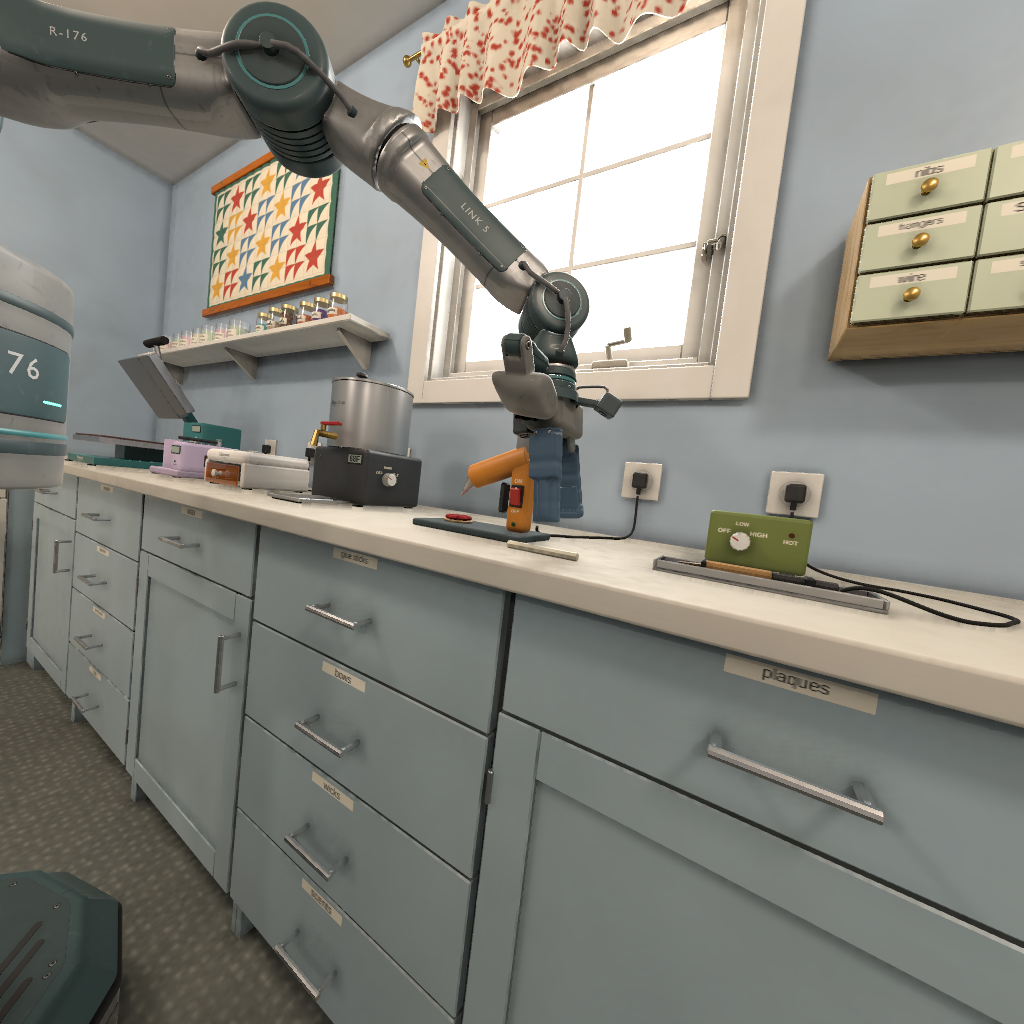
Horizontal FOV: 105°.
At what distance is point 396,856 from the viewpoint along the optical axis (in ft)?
1.75

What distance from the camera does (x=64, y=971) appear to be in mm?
549

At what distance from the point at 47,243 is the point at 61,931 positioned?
2777mm

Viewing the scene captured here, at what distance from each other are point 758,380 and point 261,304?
6.516 ft

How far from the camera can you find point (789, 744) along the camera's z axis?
0.32m

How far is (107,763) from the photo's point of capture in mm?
1162

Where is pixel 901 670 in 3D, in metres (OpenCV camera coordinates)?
(0.261, 0.106, 0.263)

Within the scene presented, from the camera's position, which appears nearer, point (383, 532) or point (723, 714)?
point (723, 714)

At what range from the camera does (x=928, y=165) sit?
0.56m

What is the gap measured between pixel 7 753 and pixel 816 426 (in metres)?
2.28

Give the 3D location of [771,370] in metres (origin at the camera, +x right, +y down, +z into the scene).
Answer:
(0.521, -0.284, 0.789)

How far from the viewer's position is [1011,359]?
628 mm

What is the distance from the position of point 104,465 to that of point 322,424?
1.04 metres

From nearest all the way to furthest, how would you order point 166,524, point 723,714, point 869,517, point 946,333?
point 723,714
point 946,333
point 869,517
point 166,524

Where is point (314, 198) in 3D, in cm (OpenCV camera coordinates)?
(-77.1, -122.3, 153.3)

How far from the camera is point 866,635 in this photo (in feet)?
0.97

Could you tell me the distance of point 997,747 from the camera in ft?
0.86

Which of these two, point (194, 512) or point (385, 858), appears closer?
point (385, 858)

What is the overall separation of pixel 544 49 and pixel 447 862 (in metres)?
1.71

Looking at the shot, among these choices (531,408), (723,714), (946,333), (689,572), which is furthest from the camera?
(946,333)

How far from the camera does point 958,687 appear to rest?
0.25 m

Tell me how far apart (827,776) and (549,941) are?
354mm

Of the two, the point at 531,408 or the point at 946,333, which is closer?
the point at 531,408
